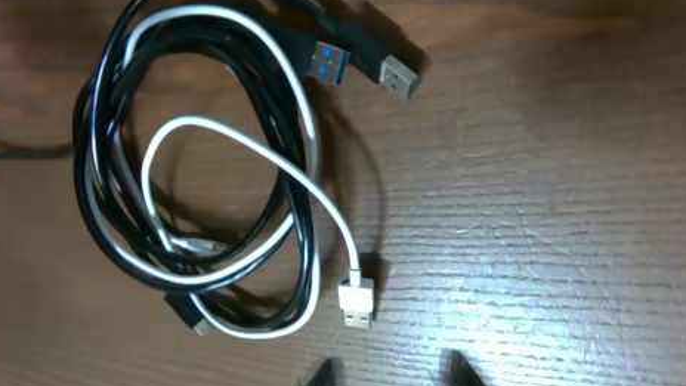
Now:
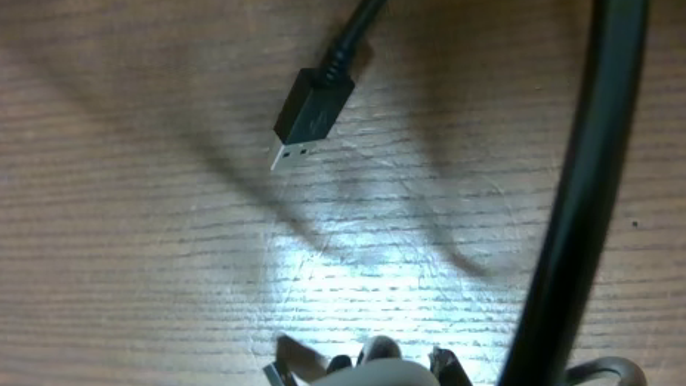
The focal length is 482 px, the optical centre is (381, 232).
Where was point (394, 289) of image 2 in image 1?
[560, 359]
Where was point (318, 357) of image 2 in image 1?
out of view
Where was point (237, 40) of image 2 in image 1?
[446, 146]
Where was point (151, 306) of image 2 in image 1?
[346, 348]
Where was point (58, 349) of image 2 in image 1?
[268, 373]
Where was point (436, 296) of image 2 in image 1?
[601, 371]
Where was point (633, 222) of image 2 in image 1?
out of view
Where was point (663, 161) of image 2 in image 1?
out of view
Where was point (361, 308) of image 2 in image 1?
[527, 373]
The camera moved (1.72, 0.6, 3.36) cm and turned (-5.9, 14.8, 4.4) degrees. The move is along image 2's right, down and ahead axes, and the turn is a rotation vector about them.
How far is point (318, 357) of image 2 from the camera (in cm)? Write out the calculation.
Same point in image 1: out of view, so can't triangulate
Depth ~ 17.6 cm
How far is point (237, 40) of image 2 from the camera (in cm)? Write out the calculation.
Same point in image 1: (446, 146)
Lens distortion: small
Corrected for the turn = (446, 146) rotated by (5.9, -14.8, -4.4) degrees = (312, 93)
Shift in x = 312 - 237 = 75 px
Pixels from centre = 312 - 381 = -69 px
Depth = (focal length * move right - pixels from centre * move ahead) / shift = (482 * 1.72 - (-69) * 3.36) / 75 = (829.04 - (-231.84)) / 75 = 1060.88 / 75 = 14.1 cm
